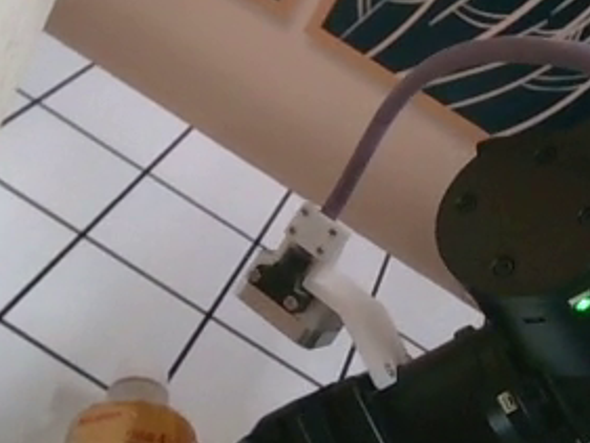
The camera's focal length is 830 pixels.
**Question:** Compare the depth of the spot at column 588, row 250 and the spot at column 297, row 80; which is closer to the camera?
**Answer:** spot at column 588, row 250

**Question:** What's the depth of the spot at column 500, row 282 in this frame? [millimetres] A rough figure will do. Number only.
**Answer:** 233

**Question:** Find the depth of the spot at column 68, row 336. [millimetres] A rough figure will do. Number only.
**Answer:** 482

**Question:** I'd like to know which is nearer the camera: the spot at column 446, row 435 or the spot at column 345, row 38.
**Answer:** spot at column 446, row 435

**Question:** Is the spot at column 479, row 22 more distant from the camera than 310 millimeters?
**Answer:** Yep.

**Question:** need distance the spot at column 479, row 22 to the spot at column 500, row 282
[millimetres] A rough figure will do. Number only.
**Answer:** 486

